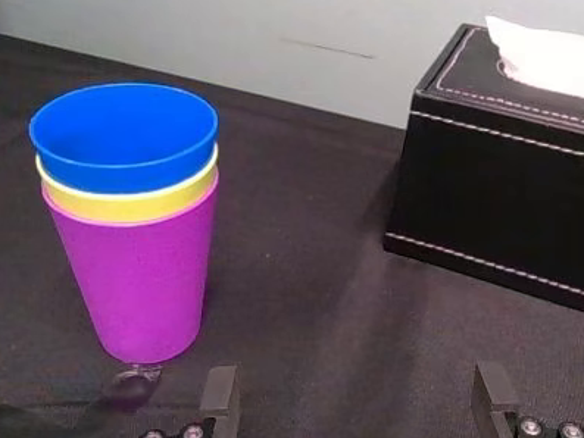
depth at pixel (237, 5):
723 millimetres
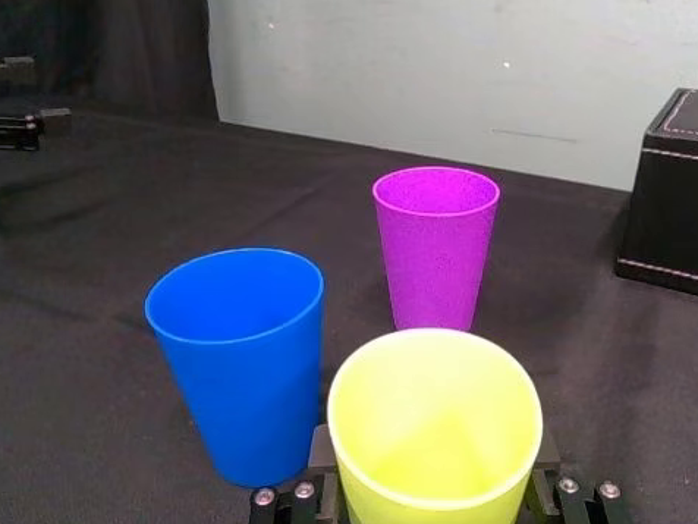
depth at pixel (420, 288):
289 millimetres
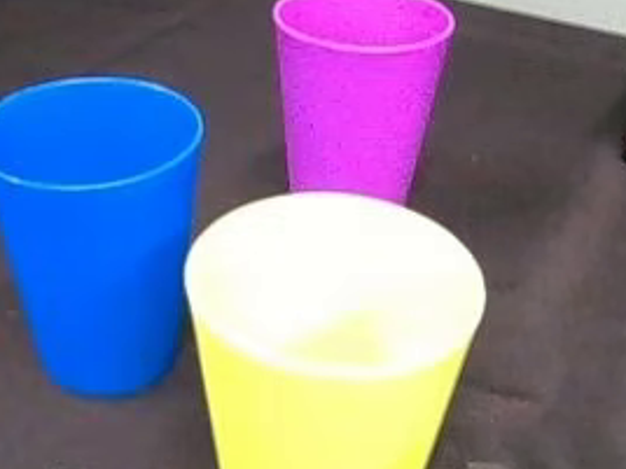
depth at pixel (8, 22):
522 millimetres
